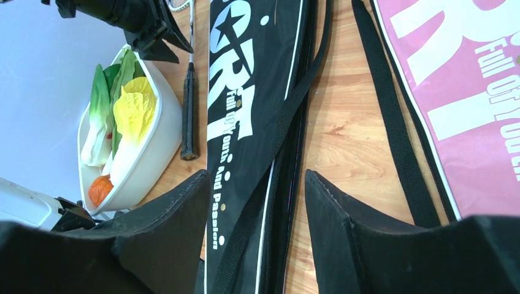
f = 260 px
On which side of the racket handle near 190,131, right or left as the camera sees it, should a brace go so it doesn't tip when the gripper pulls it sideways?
right
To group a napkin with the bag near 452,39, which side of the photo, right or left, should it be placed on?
right
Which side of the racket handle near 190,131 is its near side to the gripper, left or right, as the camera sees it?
right
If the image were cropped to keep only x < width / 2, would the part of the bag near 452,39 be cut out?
yes
